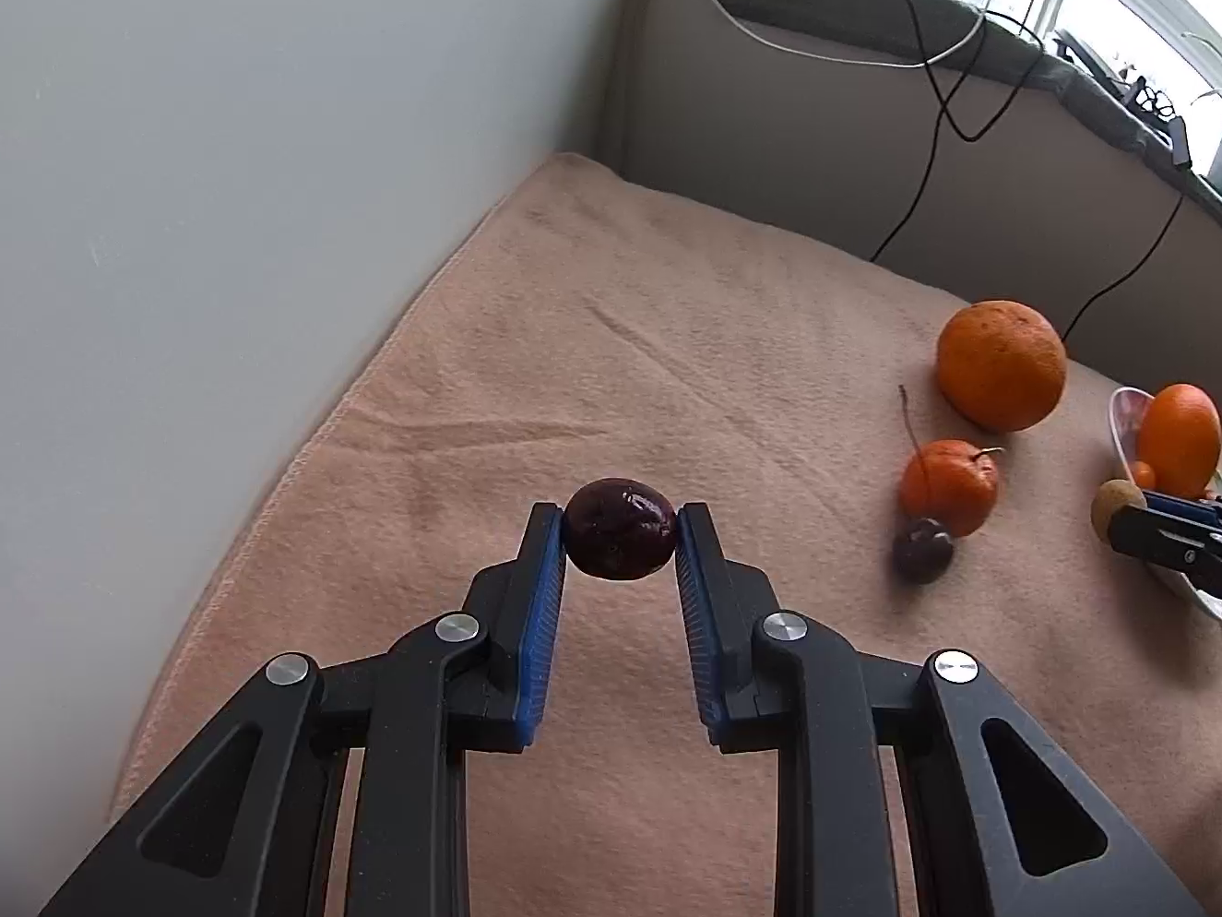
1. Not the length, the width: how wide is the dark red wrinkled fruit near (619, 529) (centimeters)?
2.3 cm.
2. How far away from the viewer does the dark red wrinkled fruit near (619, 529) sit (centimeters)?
10.7 cm.
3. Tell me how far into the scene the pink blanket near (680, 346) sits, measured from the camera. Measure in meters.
0.238 m.
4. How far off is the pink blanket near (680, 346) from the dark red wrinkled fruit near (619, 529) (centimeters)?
14.0 cm.
